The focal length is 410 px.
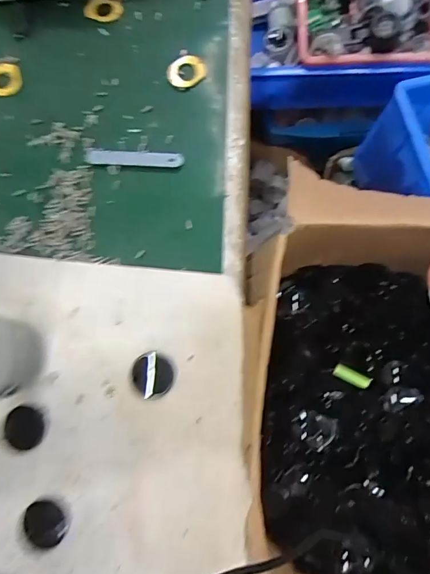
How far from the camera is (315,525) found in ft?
1.613

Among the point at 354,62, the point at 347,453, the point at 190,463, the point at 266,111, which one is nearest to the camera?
the point at 190,463

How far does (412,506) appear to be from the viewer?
0.487 meters

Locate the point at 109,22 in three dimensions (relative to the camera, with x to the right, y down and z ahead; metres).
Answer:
(-0.119, -0.300, 0.459)

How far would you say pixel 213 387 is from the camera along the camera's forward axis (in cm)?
35.8

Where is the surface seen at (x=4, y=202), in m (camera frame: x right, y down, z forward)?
(-0.208, -0.085, 0.411)

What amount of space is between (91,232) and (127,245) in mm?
39

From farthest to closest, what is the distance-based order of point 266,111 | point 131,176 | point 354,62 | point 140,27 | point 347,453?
point 266,111 → point 354,62 → point 347,453 → point 140,27 → point 131,176

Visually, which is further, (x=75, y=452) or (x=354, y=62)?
(x=354, y=62)

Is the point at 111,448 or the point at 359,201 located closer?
the point at 111,448

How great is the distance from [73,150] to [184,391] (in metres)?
0.266

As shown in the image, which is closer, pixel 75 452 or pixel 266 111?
pixel 75 452

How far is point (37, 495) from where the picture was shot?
0.347 meters

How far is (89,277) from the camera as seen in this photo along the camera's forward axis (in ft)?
1.266

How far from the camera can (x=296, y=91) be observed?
31.62 inches

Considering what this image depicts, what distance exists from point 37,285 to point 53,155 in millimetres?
137

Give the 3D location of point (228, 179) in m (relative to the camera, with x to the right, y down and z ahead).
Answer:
(0.013, -0.108, 0.408)

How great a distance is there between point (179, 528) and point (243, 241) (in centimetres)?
25.1

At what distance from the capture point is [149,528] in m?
0.338

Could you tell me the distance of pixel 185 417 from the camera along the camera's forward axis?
35.0 cm

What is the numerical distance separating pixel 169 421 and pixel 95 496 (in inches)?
3.28

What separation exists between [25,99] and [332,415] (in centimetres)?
53.7

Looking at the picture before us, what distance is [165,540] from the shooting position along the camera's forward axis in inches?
13.22
